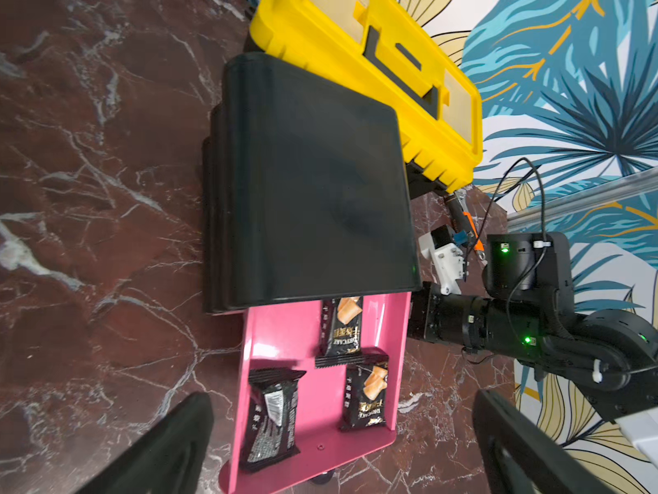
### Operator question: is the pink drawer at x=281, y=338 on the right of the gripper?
no

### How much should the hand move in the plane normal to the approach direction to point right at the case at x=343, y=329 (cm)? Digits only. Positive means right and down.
(0.2, 10.1)

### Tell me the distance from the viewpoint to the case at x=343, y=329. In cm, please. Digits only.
26.9

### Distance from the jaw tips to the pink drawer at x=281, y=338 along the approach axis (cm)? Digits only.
12.5

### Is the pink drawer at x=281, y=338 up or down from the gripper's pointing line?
down

